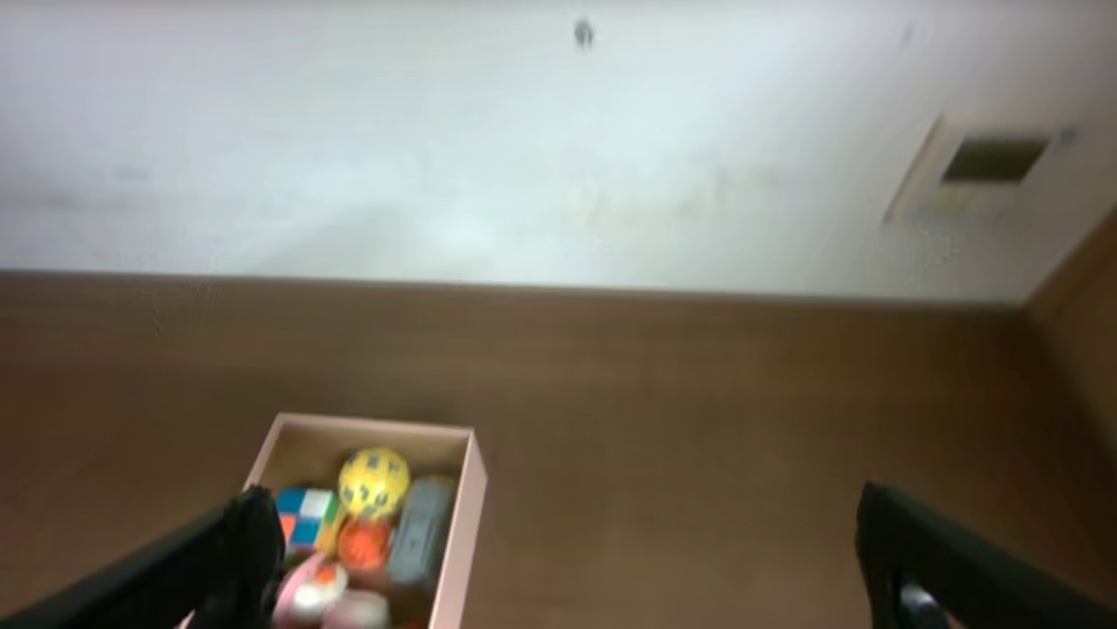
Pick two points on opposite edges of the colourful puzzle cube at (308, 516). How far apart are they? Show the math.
Actual size ≈ 5.5 cm
Edge pixels: (308, 490), (310, 551)
Size in pixels = √((310 - 308)² + (551 - 490)²) = 61 px
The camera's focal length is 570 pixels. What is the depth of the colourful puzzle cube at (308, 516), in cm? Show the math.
Distance from the camera = focal length × actual size / size in pixels = 570 × 5.5 / 61 = 51.4 cm
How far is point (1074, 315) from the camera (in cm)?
65.6
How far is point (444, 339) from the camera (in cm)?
70.4
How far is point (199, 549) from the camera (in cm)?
7.6
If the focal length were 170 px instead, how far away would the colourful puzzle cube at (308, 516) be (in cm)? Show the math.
Distance from the camera = focal length × actual size / size in pixels = 170 × 5.5 / 61 = 15.3 cm
